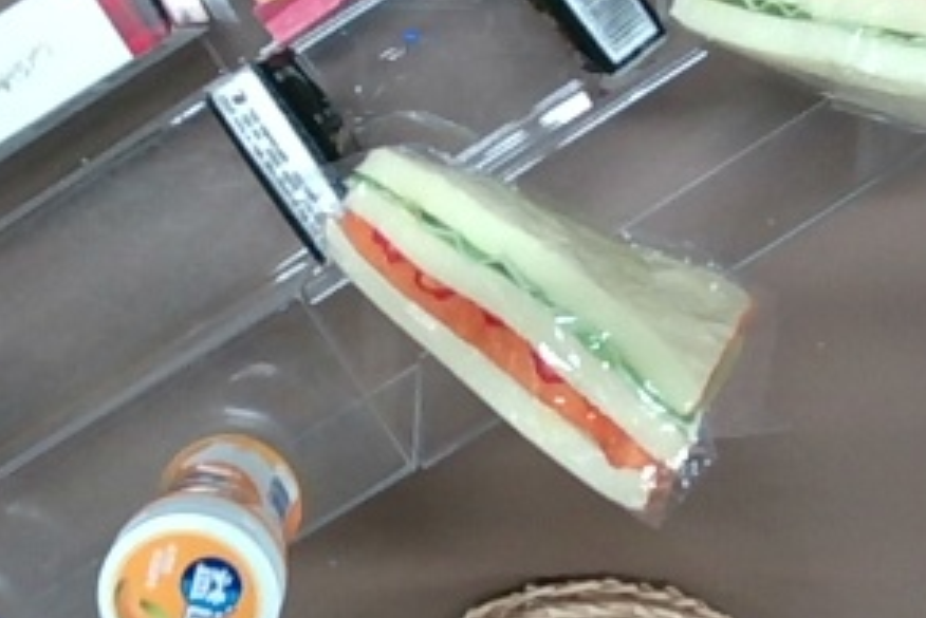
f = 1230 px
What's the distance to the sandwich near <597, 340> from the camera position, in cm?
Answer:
34.8 centimetres
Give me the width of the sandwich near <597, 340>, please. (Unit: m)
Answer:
0.063 metres
